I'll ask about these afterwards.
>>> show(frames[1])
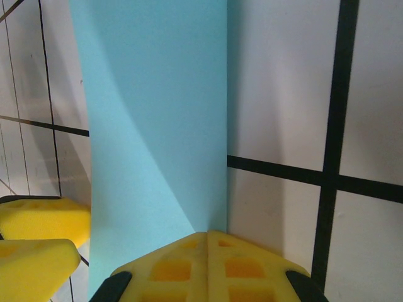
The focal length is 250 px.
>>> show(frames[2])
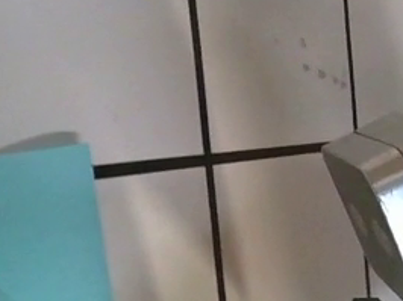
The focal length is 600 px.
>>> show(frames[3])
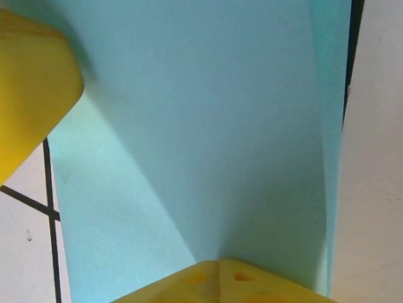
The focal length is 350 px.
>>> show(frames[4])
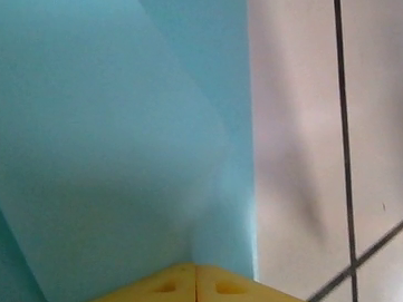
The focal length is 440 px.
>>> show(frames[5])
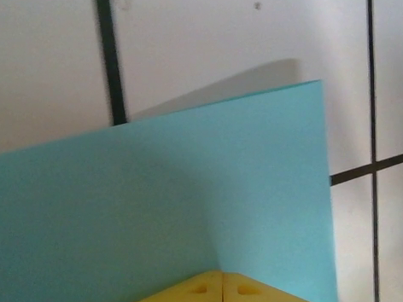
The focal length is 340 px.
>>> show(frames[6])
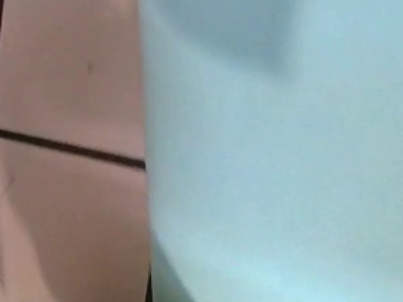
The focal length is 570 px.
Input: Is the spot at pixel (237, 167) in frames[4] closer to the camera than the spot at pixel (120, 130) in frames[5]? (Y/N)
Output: N
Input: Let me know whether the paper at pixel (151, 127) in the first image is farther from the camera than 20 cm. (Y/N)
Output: N
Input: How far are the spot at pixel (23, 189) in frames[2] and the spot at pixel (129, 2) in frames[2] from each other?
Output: 6.5 cm
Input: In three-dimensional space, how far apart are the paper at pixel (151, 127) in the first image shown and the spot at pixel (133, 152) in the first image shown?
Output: 2.0 cm
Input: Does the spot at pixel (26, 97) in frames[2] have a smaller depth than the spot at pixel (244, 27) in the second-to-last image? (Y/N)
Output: N
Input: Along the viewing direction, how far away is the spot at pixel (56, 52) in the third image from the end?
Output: 6.7 cm
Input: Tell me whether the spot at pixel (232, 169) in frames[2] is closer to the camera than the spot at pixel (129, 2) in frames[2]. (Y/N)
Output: N
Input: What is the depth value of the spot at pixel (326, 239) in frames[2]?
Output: 24.6 cm
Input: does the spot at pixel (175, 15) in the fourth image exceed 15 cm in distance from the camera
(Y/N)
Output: N
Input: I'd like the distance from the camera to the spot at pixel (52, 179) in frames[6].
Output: 22.0 cm
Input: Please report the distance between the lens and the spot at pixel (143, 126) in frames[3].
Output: 9.1 cm
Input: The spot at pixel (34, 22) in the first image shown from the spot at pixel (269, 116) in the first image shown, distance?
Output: 20.7 cm
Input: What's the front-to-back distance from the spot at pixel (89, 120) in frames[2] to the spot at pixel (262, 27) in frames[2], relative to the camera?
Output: 6.3 cm
